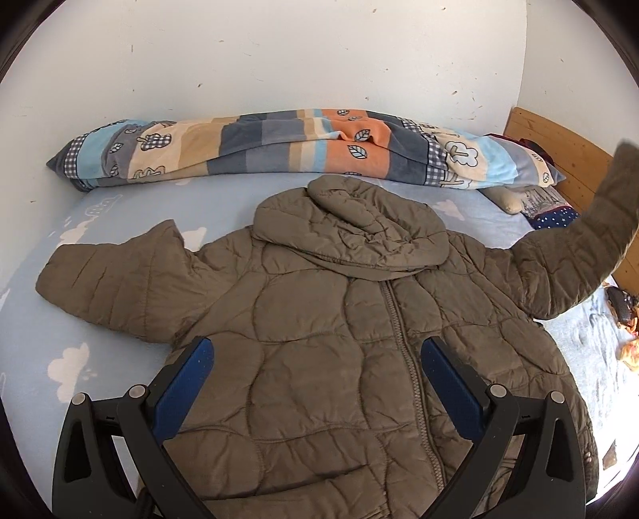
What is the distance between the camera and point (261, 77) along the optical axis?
2.542 ft

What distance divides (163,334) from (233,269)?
123 mm

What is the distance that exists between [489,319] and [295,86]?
104.2 cm

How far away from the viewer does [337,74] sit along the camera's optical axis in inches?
31.21

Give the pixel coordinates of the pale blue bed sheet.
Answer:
(100, 339)

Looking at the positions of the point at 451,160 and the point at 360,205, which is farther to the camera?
the point at 451,160

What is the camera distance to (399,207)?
38.6 cm

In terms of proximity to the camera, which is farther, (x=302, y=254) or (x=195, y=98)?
(x=195, y=98)

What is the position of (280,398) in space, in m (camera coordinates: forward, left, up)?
(0.184, 0.032, -0.109)

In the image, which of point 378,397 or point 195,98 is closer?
point 378,397

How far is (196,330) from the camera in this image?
0.735ft

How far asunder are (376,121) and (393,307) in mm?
576

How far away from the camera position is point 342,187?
1.273 ft

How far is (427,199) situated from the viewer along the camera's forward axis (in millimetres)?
595

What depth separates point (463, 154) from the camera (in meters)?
0.572

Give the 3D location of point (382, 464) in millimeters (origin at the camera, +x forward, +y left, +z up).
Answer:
(141, -49, -152)

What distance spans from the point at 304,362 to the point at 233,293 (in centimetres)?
11.3

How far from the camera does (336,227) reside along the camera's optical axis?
1.121 ft
